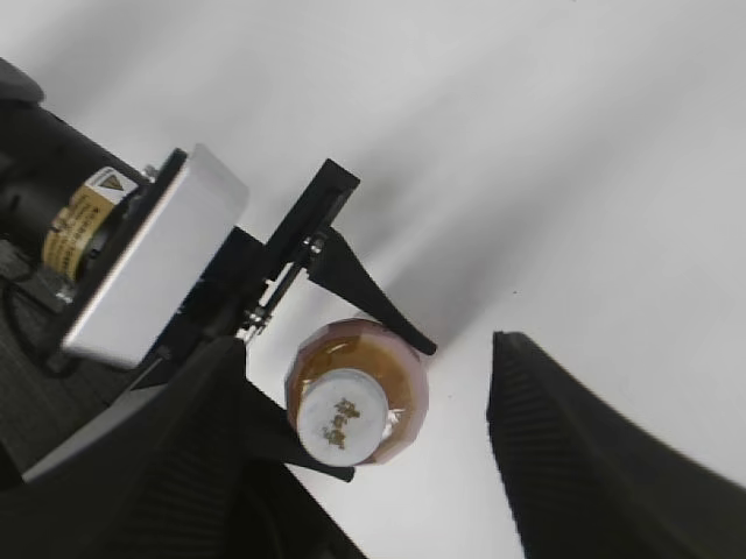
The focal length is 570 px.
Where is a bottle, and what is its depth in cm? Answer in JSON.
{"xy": [356, 384], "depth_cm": 19.3}
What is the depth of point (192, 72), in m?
0.436
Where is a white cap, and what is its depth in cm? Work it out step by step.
Pixel: (343, 412)
Edges: (332, 465), (351, 369)
Apparent size = √((351 − 332)² + (465 − 369)²) = 98 px
Physical size ≈ 3.2 cm
Depth = focal length × physical size ÷ apparent size = 570 × 3.2 ÷ 98 = 18.6 cm
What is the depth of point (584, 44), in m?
0.408
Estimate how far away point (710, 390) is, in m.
0.386
